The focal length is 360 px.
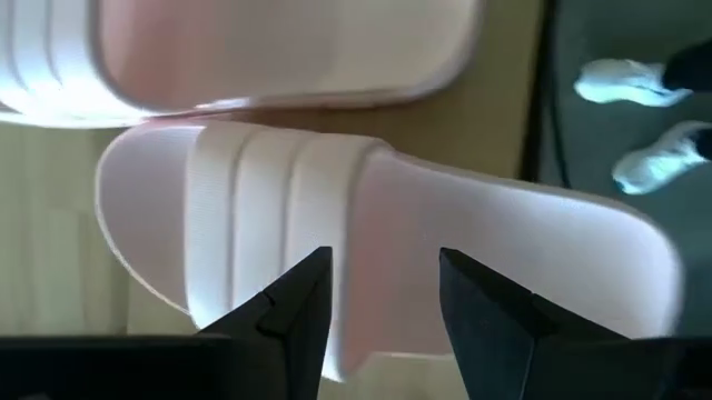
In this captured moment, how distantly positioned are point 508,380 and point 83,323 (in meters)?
0.440

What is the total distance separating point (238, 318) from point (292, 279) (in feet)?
0.061

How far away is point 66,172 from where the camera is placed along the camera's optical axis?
0.350 metres

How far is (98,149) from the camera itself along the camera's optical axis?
343 mm

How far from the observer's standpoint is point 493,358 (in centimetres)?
7.2

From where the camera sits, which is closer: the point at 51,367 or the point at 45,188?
the point at 51,367

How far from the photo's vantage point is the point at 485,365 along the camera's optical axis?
0.249ft

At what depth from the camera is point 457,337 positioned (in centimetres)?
8.9

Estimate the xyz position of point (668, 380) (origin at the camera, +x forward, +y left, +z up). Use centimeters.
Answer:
(3.8, -3.3, -1.9)

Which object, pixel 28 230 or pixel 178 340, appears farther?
pixel 28 230

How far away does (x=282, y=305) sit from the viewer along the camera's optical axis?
0.068 metres

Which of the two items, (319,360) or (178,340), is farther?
(319,360)

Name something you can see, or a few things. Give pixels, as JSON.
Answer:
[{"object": "ribbed strap", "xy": [256, 211]}, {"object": "light pink slide", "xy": [446, 222]}]

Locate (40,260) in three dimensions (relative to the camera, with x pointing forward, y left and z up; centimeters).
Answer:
(36.3, 32.4, -5.9)

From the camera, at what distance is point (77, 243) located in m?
0.358

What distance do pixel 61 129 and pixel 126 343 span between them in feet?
1.372

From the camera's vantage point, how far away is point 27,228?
0.360m

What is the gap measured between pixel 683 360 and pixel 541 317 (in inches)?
1.15
